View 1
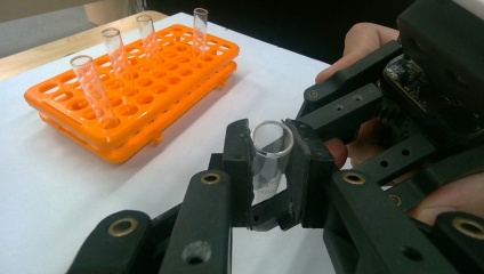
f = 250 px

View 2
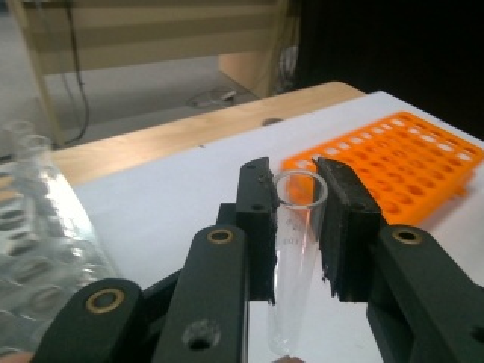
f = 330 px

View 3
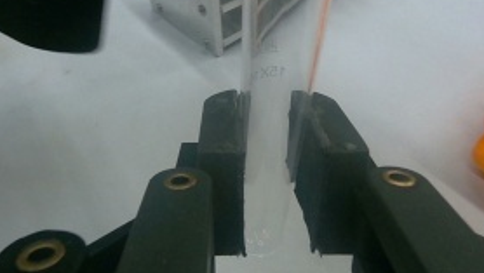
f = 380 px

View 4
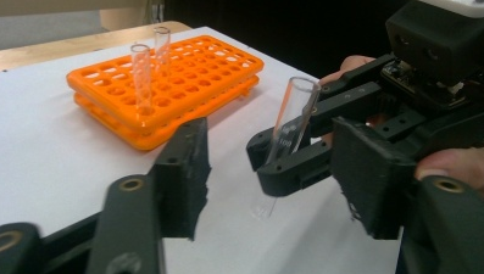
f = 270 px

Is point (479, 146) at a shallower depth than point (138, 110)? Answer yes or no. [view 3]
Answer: yes
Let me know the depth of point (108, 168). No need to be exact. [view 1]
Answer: approx. 25 cm
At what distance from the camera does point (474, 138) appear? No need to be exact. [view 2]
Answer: approx. 50 cm
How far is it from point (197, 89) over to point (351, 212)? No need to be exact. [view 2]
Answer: approx. 212 cm
